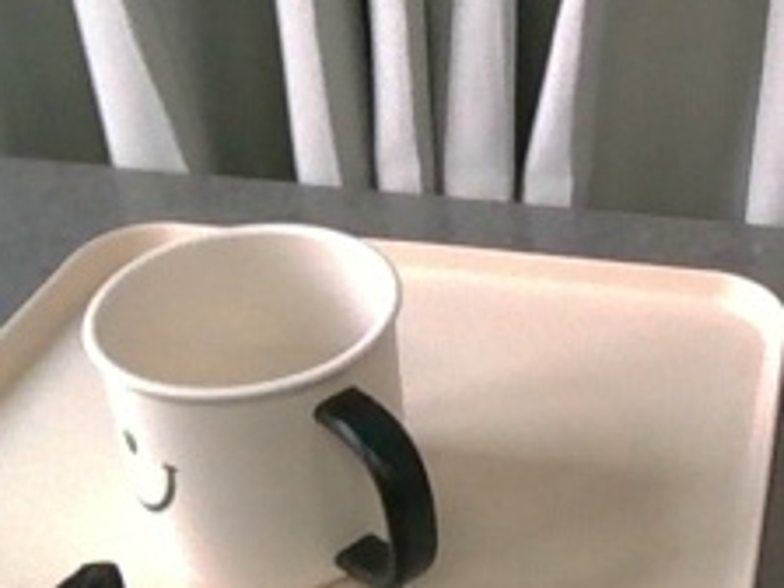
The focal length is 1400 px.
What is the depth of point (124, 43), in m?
0.654
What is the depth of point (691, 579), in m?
0.445
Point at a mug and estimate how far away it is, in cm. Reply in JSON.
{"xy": [239, 344], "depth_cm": 46.9}
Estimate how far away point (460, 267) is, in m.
0.601
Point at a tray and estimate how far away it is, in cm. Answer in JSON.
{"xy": [589, 397], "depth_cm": 52.8}
